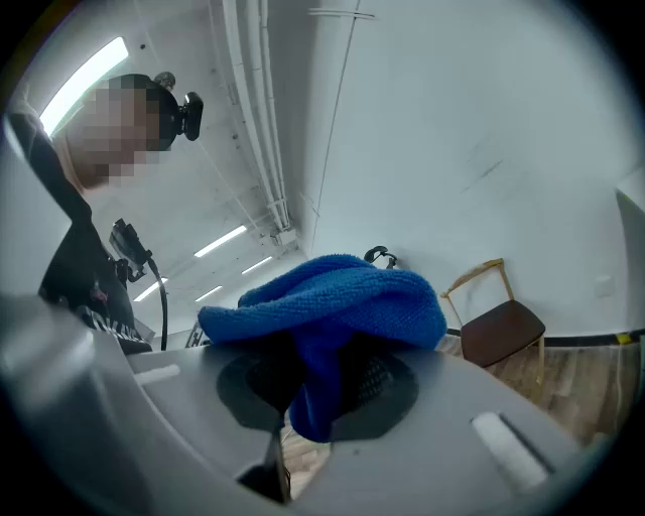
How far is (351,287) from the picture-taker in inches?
2.80

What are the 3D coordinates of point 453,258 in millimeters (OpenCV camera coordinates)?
(860, 31, 828)

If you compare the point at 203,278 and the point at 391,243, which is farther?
the point at 203,278

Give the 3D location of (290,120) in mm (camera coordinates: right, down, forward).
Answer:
(-440, -1824, 1662)

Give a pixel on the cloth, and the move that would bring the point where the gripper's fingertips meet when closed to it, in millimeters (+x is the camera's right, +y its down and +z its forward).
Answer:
(328, 307), offset (9, -28, -39)

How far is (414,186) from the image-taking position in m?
0.851

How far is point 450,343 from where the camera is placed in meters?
0.997

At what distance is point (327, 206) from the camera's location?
7.072ft

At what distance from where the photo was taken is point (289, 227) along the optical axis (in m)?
4.107

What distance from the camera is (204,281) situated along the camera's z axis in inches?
177.03

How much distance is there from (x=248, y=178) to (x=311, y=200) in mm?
1491

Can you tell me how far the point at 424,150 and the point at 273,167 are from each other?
73.69 inches

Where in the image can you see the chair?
[501,326]

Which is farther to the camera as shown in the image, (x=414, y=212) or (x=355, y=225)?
(x=355, y=225)

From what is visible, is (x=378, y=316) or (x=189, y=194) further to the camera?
(x=189, y=194)

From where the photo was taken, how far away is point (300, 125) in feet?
5.091

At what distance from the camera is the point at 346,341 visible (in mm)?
85

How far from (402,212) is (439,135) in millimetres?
590

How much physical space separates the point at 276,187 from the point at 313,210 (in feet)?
2.462
